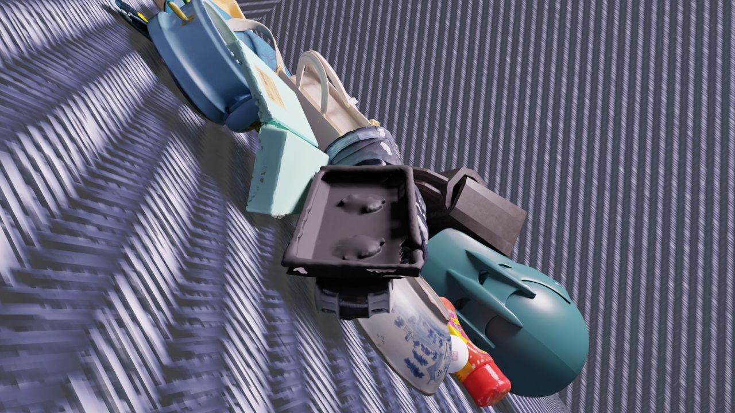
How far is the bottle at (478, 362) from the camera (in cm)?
63.7
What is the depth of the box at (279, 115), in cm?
47.1
